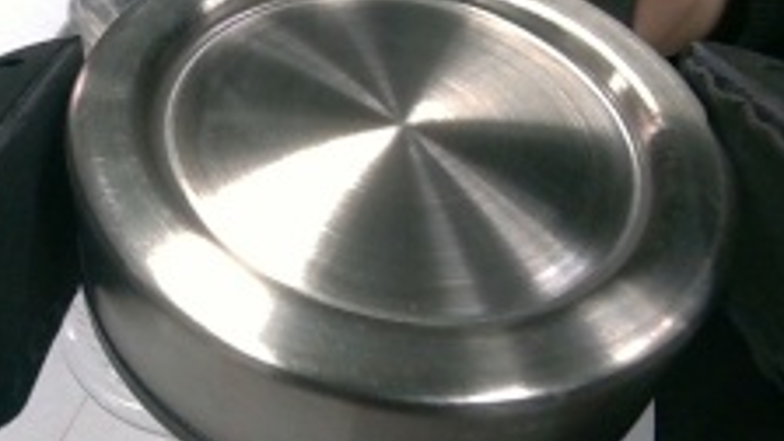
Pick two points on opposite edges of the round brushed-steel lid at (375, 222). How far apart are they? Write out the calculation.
Physical size ≈ 6.5 cm
Opposite edges: (89, 222), (722, 222)
Size in the image = 722 − 89 = 633 px
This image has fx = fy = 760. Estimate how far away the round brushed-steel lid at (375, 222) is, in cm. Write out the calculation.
Depth = focal length × physical size ÷ size in the image = 760 × 6.5 ÷ 633 = 7.8 cm
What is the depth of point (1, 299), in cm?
7.6
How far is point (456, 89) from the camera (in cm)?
8.9
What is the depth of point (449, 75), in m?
0.090
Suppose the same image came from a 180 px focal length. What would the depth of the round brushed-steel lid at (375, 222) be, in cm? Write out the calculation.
Depth = focal length × physical size ÷ size in the image = 180 × 6.5 ÷ 633 = 1.8 cm
